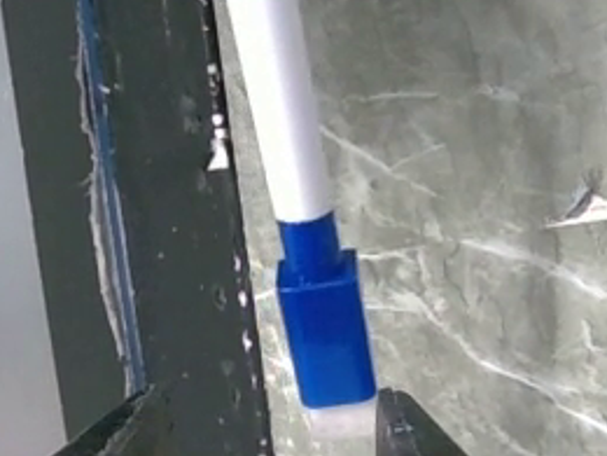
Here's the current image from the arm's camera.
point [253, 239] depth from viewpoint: 28.4cm
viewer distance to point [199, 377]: 30.6cm
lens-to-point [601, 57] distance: 20.1cm
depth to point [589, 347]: 20.6cm
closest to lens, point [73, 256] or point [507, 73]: Point [507, 73]
